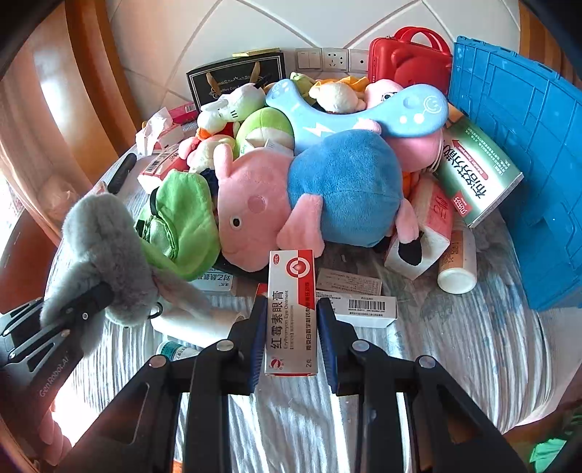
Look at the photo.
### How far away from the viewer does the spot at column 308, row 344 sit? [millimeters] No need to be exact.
around 104 millimetres

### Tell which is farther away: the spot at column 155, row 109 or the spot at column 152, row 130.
the spot at column 155, row 109

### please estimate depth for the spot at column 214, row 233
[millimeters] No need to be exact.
around 217 millimetres

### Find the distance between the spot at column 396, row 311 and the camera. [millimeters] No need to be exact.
around 186 millimetres

